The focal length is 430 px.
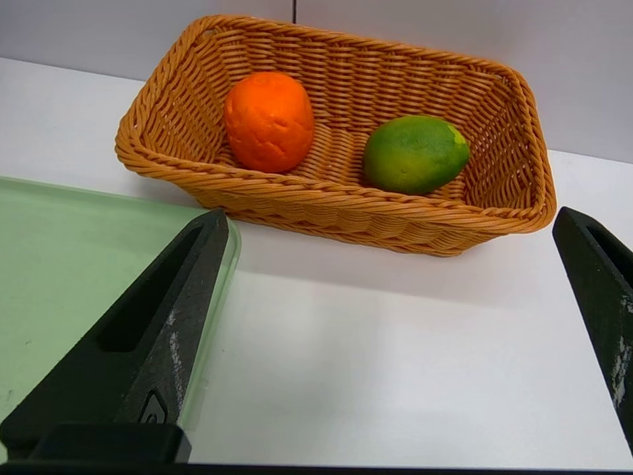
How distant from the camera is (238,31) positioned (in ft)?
1.265

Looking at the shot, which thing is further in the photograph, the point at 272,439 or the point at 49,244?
the point at 49,244

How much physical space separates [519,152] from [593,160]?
20.0cm

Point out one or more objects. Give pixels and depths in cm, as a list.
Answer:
- green fruit (414, 153): 32.7 cm

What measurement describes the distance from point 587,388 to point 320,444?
19.7 centimetres

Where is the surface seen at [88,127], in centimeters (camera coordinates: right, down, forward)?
(-21.9, -10.6, 43.2)

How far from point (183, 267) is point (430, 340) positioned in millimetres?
251

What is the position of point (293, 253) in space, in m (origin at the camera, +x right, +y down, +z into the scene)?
(-0.018, 0.013, 0.356)

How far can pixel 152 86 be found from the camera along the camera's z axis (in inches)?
12.54

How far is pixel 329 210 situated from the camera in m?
0.305

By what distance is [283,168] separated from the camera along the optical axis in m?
0.362

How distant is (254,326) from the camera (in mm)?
311

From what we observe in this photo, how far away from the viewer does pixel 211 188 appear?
0.917 feet

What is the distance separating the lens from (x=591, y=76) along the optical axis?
0.386 meters

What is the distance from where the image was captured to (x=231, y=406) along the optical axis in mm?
274

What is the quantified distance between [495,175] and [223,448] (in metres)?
0.289

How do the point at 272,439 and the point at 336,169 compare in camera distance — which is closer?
the point at 272,439

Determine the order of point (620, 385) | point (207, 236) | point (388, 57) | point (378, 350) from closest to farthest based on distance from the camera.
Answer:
point (620, 385)
point (207, 236)
point (378, 350)
point (388, 57)
